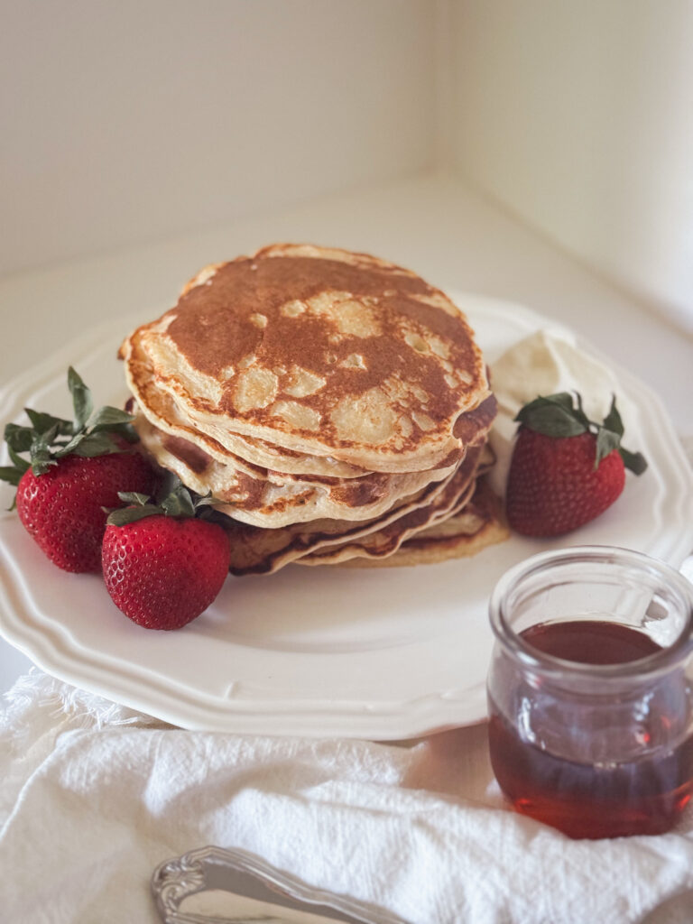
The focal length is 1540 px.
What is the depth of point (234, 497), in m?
0.490
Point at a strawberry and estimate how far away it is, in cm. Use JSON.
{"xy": [565, 466], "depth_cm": 51.5}
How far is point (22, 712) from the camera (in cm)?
46.2
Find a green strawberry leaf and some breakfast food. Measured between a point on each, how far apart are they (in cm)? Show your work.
Green strawberry leaf: at (553, 416), depth: about 52.0 cm
Breakfast food: at (315, 405), depth: about 49.1 cm
Offset in the image plane: about 8.0 cm
Depth offset = 52.0 - 49.1 = 2.9 cm
Total distance = sqrt(offset in the image plane^2 + depth offset^2) = sqrt(8.0^2 + 2.9^2) = 8.5 cm
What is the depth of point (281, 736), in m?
0.447
